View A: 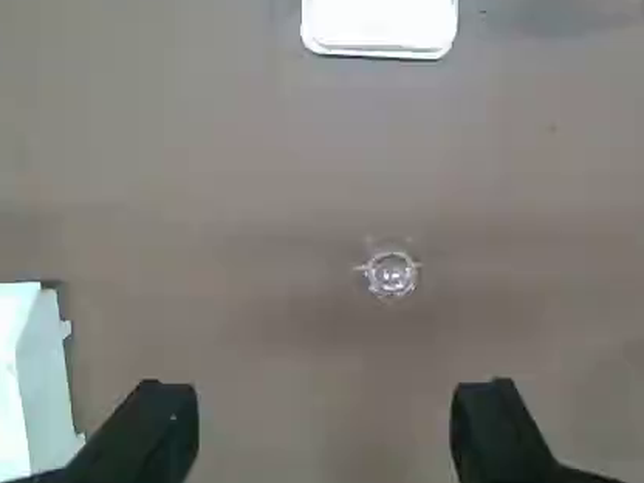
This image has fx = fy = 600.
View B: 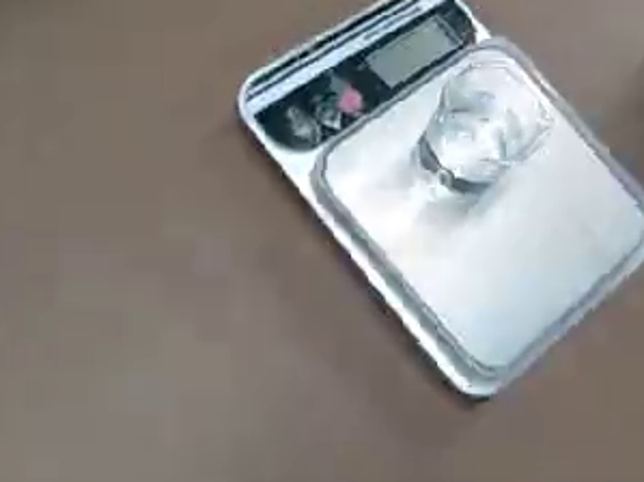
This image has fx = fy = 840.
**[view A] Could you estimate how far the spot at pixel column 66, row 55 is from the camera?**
0.613 metres.

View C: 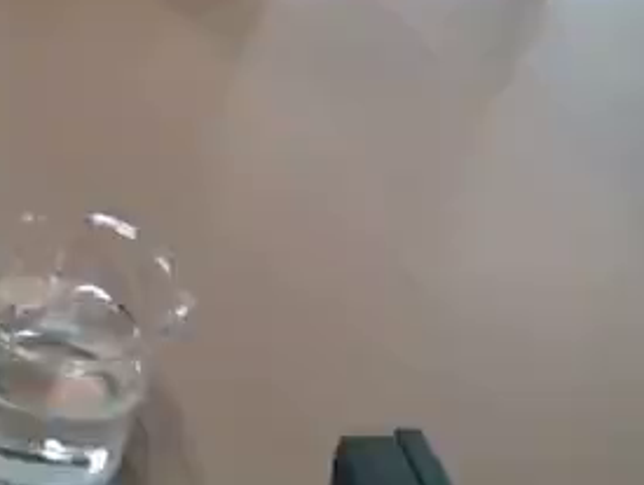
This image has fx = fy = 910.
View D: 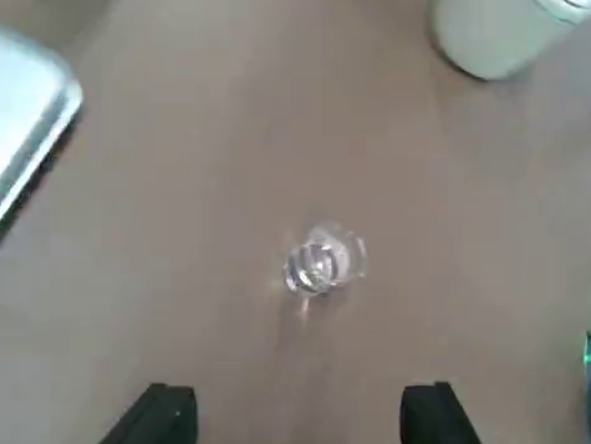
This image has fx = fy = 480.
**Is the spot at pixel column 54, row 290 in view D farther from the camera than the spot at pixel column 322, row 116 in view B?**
No.

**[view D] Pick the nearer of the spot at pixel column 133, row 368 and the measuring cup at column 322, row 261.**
The spot at pixel column 133, row 368.

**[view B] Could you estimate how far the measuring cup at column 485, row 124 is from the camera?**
0.437 metres.

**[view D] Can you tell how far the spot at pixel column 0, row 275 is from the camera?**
0.327 metres.

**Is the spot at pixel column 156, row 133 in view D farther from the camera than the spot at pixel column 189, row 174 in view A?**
No.

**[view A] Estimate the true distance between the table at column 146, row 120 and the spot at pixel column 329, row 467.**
0.436 metres.

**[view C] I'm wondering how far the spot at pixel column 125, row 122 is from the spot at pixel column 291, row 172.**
0.070 metres.

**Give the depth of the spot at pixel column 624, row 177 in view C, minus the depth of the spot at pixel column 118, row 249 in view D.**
0.099 metres.

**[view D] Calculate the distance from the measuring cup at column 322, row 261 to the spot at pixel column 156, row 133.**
0.174 metres.

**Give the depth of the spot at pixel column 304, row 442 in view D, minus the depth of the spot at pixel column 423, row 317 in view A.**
-0.294 metres.

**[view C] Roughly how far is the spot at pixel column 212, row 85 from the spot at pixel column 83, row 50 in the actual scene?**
0.060 metres.

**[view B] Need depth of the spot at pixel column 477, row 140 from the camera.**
0.431 metres.

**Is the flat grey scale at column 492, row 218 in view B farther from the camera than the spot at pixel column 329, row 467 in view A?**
No.

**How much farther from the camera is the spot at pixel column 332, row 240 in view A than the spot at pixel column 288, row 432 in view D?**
0.281 metres.

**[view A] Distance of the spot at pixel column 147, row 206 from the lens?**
0.645 metres.

